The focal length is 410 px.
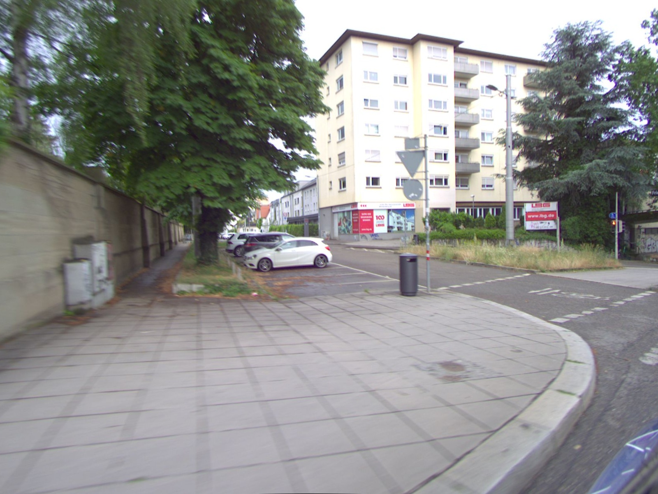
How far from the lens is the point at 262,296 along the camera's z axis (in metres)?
11.2

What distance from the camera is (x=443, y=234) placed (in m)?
38.3

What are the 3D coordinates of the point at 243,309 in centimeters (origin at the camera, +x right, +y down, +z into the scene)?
(-187, 130, 878)

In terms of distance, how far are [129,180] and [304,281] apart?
22.4 ft

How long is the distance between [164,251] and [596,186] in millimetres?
33165

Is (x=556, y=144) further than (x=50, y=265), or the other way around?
(x=556, y=144)

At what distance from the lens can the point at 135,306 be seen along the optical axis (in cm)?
924

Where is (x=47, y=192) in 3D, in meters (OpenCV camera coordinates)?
(-5.09, -0.94, 7.14)

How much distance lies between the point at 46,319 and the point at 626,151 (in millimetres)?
37820

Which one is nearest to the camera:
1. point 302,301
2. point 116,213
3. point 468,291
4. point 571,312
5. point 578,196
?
point 571,312

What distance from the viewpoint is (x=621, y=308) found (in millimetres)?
9170

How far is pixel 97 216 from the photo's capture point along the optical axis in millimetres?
10538

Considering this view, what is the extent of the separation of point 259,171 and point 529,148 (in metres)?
34.0

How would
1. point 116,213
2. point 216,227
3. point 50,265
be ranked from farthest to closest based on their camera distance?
point 216,227 → point 116,213 → point 50,265

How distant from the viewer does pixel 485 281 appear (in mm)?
14077

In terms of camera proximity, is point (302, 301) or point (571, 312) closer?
point (571, 312)

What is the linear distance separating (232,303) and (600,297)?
30.5 feet

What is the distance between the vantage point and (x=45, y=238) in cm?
697

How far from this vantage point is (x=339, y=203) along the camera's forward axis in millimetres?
48007

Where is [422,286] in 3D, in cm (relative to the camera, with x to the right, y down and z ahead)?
(289, 119, 1289)

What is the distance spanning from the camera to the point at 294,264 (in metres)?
19.1

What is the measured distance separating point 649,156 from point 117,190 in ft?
141

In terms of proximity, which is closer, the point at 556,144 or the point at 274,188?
the point at 274,188
